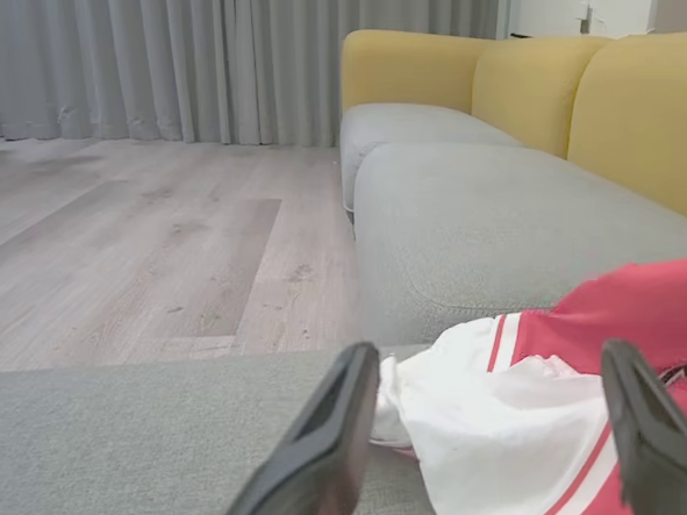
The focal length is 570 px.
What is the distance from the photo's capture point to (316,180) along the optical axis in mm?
2681

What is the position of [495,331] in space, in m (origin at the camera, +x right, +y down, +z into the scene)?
(0.091, 0.045, 0.334)

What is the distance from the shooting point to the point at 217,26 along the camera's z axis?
344.8 cm

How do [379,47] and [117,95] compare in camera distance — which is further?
[117,95]

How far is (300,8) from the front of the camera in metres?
3.414

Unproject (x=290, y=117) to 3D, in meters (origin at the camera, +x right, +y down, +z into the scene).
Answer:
(-0.286, -0.807, 3.584)

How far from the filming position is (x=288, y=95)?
3549mm

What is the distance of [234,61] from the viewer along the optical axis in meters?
3.495

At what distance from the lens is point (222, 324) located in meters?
1.327

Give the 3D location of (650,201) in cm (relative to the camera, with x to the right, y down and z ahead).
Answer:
(58.5, -11.5, 101.2)

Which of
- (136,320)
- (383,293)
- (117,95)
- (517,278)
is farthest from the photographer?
(117,95)

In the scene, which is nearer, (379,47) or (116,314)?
(116,314)

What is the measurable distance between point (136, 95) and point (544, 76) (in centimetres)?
251.9

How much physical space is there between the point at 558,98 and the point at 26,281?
1.481 meters

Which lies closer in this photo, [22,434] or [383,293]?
[22,434]

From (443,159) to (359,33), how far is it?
172.4cm

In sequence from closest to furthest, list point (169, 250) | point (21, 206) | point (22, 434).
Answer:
1. point (22, 434)
2. point (169, 250)
3. point (21, 206)

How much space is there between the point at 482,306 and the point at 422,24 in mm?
3165

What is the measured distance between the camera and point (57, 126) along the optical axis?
357.6cm

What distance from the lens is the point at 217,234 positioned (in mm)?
1935

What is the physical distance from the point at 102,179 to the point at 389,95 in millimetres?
1262

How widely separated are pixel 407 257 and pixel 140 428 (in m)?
0.452

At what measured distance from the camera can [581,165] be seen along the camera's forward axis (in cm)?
148.7
